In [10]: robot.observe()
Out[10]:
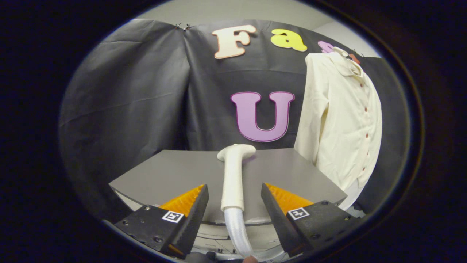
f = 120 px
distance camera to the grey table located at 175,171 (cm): 26.0
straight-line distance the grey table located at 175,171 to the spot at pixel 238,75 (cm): 55.7
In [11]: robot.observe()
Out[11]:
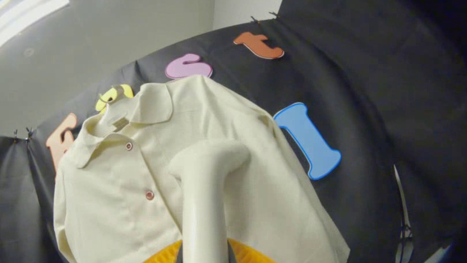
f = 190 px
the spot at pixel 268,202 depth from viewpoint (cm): 23.2
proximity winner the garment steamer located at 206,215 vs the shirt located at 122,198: garment steamer
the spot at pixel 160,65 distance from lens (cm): 83.7
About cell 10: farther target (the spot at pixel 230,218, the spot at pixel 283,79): spot at pixel 283,79
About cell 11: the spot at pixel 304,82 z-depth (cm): 77.0
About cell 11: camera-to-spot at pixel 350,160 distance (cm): 59.0
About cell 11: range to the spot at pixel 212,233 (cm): 10.4
